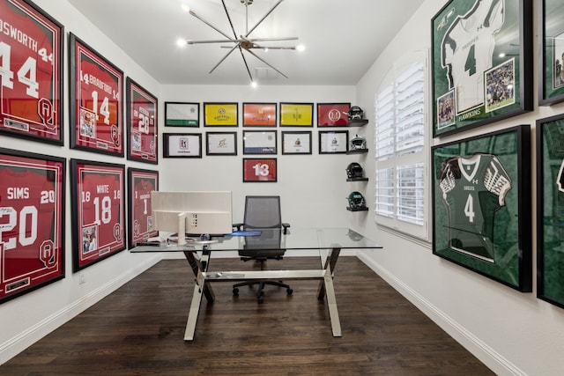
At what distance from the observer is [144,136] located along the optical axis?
3887mm

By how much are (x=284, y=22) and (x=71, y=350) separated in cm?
340

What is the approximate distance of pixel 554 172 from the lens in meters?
1.35

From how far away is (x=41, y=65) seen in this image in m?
2.14

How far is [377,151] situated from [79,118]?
3427 millimetres

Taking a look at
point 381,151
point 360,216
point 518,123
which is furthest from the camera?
point 360,216

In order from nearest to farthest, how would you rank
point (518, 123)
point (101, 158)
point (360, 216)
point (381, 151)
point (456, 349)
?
1. point (518, 123)
2. point (456, 349)
3. point (101, 158)
4. point (381, 151)
5. point (360, 216)

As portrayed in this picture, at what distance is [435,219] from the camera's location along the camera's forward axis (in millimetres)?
2336

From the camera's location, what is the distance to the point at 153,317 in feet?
8.17

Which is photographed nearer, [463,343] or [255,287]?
[463,343]

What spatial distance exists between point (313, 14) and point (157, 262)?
4002 millimetres

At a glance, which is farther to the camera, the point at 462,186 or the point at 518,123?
the point at 462,186

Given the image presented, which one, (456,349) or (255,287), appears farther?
(255,287)

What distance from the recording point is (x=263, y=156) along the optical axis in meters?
4.54

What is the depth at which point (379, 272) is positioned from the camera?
11.6ft

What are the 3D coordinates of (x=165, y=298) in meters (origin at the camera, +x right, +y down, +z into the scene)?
(-1.27, 1.21, 2.90)

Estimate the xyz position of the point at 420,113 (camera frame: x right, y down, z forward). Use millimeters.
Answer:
(1344, -725, 2582)

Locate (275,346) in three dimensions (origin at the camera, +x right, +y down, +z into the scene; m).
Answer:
(-0.05, 1.21, 2.03)

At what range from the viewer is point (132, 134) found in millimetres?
3566

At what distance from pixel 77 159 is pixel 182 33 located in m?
1.72

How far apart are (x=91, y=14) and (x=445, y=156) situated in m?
3.56

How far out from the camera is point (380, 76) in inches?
138

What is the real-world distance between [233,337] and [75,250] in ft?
5.55
